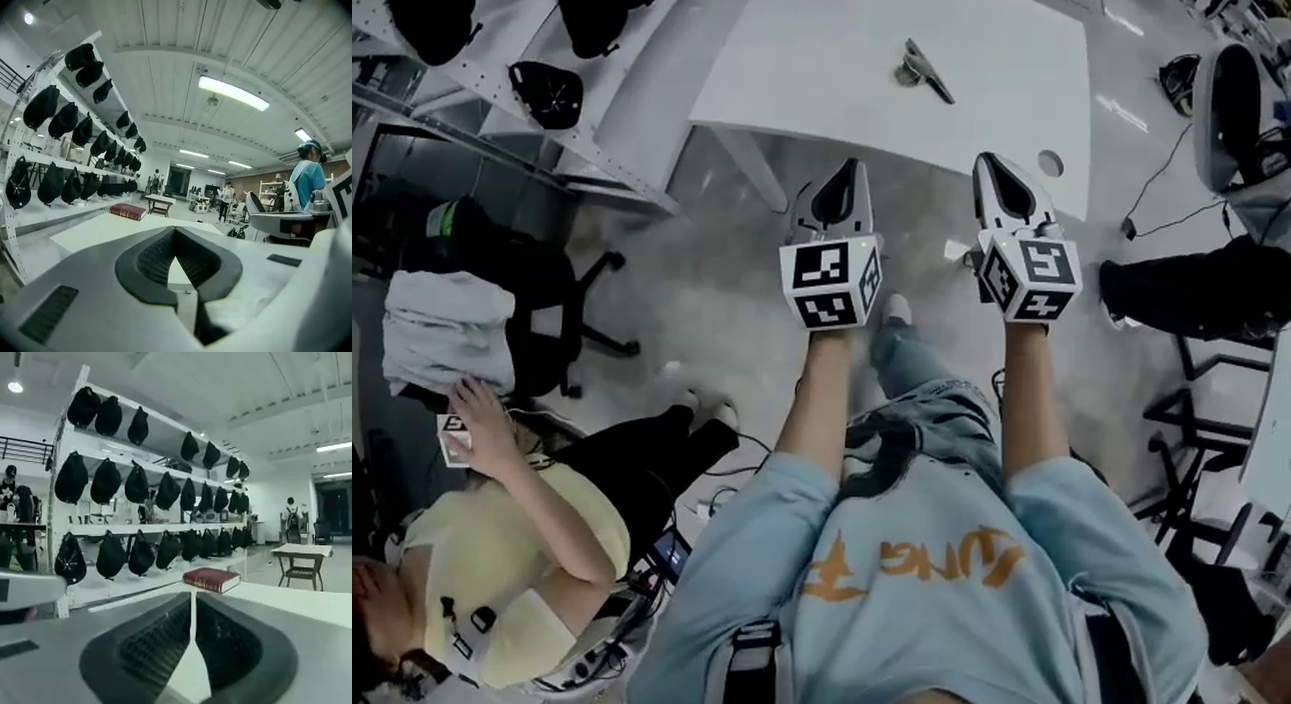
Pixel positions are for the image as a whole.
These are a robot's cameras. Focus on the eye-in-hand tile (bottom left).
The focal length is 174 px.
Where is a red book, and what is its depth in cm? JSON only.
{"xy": [212, 579], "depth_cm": 68.3}
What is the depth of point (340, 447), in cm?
272.2
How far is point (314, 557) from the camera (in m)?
1.74
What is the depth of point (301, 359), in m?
1.51
